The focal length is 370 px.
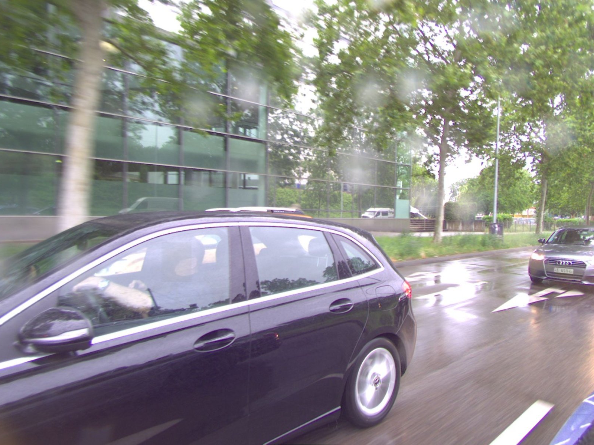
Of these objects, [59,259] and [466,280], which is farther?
[466,280]

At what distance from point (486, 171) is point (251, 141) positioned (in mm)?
16849

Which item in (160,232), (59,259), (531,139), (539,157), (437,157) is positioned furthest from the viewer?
(539,157)

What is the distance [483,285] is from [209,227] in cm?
790

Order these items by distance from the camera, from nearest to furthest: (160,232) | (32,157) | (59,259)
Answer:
(160,232)
(59,259)
(32,157)

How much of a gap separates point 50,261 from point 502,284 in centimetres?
880

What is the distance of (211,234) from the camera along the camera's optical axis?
1995mm

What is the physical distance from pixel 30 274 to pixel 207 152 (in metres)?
28.3

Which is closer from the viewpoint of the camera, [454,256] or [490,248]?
[454,256]

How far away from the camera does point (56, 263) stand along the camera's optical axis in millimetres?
2686

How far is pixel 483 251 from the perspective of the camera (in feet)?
52.0

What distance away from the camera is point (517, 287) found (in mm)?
8030

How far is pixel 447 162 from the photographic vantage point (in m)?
20.5

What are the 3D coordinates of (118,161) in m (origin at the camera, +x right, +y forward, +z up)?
(-8.02, 16.63, 2.66)

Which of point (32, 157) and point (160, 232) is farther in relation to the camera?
point (32, 157)

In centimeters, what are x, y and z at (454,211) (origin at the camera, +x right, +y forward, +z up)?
(1563, 3631, 106)

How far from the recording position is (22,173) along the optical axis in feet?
47.6

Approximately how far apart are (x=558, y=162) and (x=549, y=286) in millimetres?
22035

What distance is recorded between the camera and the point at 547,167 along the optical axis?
26646 millimetres

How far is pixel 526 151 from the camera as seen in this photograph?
1014 inches

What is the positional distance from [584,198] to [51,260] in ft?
167

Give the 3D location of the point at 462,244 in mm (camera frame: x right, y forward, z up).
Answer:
(7471, 16631, -963)

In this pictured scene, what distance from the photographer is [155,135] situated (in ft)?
58.9
